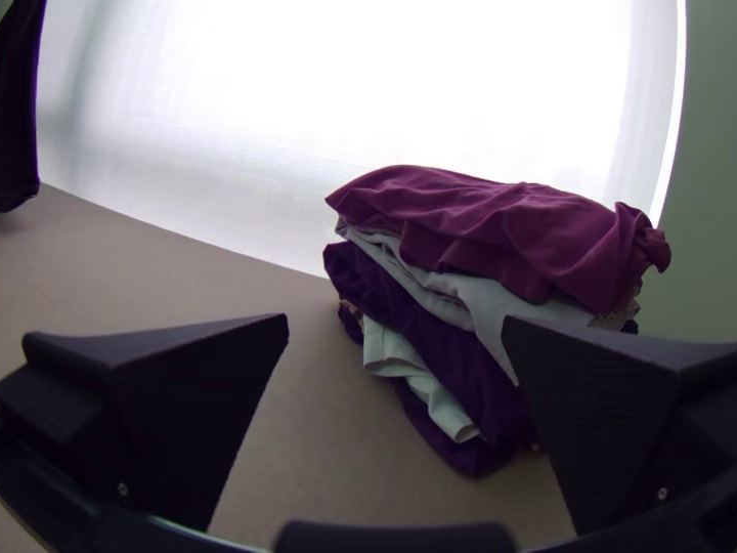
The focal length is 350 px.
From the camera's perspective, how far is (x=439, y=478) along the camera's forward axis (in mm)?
232

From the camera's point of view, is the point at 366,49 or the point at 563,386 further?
the point at 366,49

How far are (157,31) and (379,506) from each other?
90.5cm

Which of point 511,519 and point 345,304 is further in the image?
point 345,304

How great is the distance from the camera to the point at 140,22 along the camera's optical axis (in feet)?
1.724

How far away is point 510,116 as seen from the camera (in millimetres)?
556

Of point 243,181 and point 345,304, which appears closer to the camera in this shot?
point 345,304

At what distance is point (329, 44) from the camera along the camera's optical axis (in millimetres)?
536

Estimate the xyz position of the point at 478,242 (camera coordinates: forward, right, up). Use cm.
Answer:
(24.6, 8.0, 2.4)

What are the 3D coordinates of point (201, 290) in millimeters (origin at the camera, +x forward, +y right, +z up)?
(421, -217, -23)

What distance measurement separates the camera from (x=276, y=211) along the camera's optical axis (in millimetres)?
653

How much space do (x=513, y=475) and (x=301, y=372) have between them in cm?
21.3

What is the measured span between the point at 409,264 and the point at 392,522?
0.211m

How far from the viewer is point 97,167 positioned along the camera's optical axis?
2.151 feet

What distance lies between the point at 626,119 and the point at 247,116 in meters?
0.773

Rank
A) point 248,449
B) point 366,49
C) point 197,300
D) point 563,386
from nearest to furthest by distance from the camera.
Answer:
point 563,386
point 248,449
point 197,300
point 366,49

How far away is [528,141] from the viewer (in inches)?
22.41

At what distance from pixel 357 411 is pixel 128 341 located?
263 mm

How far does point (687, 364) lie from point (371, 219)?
33.5 centimetres

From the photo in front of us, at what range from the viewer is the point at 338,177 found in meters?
0.624

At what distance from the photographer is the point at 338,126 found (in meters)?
0.591

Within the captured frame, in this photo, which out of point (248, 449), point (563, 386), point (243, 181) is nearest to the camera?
point (563, 386)

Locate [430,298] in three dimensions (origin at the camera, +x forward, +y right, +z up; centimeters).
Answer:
(29.0, 5.1, -1.9)
